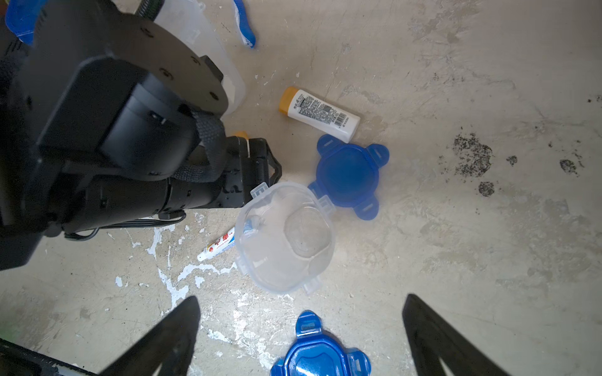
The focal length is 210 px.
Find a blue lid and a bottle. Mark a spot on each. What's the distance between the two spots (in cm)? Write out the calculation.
Blue lid: pixel (350, 163), depth ≈ 30.0 cm
Bottle: pixel (302, 106), depth ≈ 30.7 cm
Offset across the image ≈ 10.4 cm
Depth offset = 30.7 - 30.0 = 0.7 cm
Distance = √(offset across the image² + depth offset²) = √(10.4² + 0.7²) = 10.4 cm
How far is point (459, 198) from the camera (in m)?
0.276
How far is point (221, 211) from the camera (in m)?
0.329
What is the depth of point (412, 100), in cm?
30.8
